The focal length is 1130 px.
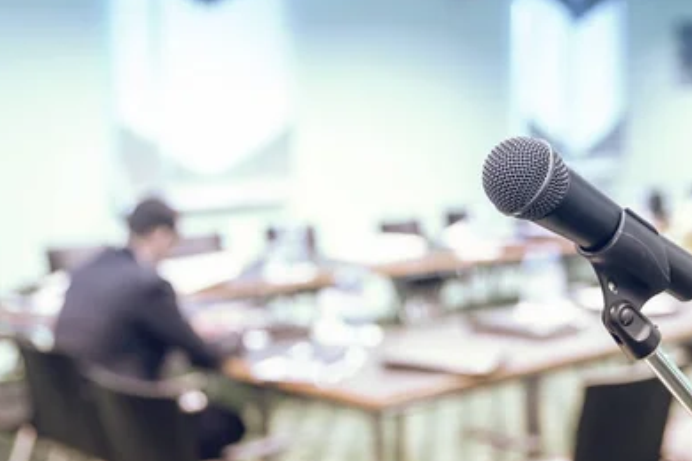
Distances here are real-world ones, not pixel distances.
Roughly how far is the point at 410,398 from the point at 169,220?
1221mm

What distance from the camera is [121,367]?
377 cm

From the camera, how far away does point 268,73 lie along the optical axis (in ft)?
26.7

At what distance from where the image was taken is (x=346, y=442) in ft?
18.0

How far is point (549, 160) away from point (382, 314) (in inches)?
306

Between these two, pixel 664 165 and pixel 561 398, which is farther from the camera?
pixel 664 165

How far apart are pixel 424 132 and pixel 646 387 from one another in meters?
6.35

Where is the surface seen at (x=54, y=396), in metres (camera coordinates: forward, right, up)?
(3.51, -0.89, -0.51)

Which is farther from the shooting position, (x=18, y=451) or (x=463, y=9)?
(x=463, y=9)

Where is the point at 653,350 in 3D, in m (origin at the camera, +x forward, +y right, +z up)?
(1.03, 0.28, -0.11)

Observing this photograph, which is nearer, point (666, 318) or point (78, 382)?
point (78, 382)

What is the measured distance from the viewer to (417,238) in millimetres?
6915

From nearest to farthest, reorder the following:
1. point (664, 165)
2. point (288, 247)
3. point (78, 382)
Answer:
point (78, 382), point (288, 247), point (664, 165)

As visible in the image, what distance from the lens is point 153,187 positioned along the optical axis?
25.0 feet

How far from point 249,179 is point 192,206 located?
1.62 ft

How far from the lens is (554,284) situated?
4.70 meters

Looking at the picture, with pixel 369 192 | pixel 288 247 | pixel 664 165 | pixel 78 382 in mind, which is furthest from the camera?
pixel 664 165

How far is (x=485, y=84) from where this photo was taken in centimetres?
952

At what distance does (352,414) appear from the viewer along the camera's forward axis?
604 cm

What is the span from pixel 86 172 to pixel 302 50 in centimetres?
190

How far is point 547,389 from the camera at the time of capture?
638cm

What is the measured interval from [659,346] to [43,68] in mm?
6626

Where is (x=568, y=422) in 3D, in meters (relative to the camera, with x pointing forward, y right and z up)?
(5.64, 1.12, -0.97)
